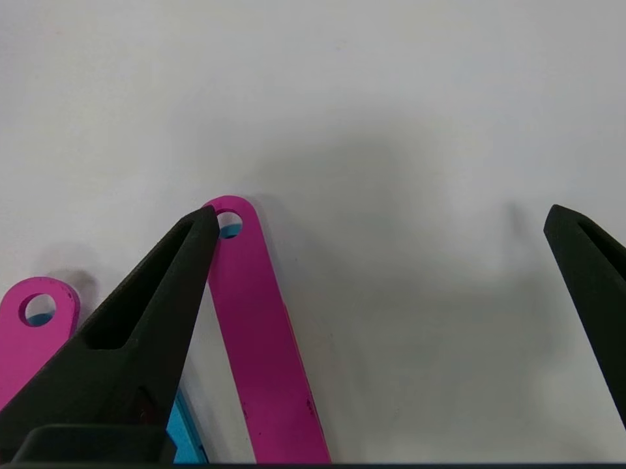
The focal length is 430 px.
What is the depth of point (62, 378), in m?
0.07
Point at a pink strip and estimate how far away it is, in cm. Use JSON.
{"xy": [255, 326], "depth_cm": 12.8}
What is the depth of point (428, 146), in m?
0.16
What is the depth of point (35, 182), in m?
0.14
